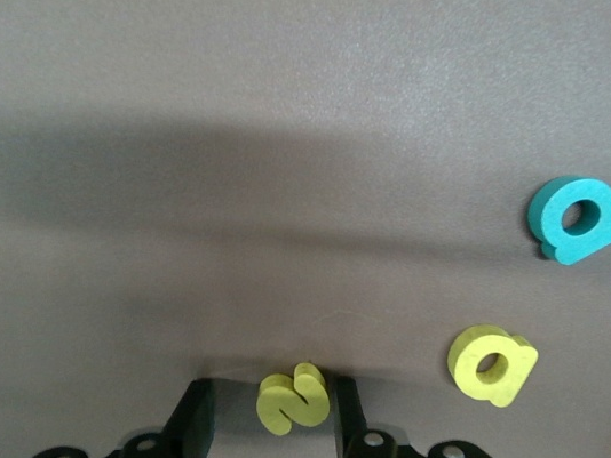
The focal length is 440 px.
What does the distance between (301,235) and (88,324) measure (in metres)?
0.08

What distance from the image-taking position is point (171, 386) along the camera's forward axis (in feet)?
0.50

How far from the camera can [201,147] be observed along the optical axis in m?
0.13

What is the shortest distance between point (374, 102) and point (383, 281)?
2.21 inches

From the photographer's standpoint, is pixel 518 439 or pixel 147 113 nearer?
pixel 147 113

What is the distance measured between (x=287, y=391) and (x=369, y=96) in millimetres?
96

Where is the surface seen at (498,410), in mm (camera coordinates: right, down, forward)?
(68, 64, 155)

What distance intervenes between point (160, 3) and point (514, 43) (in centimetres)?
10.1

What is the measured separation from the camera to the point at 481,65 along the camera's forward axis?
129mm

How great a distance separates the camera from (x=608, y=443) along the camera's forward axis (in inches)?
6.29

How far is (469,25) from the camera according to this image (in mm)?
126

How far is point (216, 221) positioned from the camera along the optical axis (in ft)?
0.45

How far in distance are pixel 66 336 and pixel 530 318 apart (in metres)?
0.15

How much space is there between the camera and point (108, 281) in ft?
0.47

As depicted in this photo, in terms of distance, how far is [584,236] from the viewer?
13.2cm

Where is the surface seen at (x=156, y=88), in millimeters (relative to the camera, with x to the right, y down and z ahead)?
(-44, -41, 129)

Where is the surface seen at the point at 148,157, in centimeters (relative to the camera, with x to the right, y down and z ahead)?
(-4.8, -2.2, 13.3)

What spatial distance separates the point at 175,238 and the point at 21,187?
0.05 metres

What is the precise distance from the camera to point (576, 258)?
13.4cm

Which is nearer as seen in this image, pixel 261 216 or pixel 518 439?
pixel 261 216
